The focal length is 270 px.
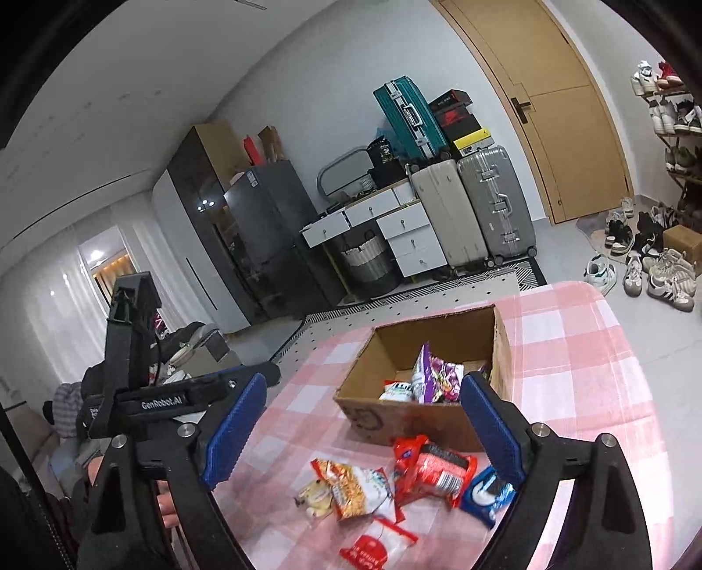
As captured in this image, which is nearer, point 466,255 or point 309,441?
point 309,441

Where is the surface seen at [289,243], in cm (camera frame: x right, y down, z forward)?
(-65.6, -54.0, 226.2)

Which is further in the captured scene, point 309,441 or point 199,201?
point 199,201

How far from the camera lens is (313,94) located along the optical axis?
6.115ft

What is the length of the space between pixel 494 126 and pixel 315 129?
1.549m

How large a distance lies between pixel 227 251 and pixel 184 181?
42.54 inches

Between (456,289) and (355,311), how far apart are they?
33.96 inches

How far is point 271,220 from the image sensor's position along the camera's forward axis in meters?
2.205

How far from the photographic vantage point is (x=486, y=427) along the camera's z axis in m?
0.085

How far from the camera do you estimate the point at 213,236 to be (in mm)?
2689

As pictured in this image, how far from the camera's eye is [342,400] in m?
0.315

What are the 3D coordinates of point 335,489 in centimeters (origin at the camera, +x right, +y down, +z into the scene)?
(-2.9, 19.3, 23.2)

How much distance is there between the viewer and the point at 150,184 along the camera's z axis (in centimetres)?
253.7

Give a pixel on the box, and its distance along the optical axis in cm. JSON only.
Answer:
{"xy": [421, 421], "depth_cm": 26.6}

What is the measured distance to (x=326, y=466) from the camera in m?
0.257

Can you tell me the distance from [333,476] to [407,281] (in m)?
2.057

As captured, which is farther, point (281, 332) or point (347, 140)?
point (281, 332)

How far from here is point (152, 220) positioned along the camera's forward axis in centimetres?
275.7
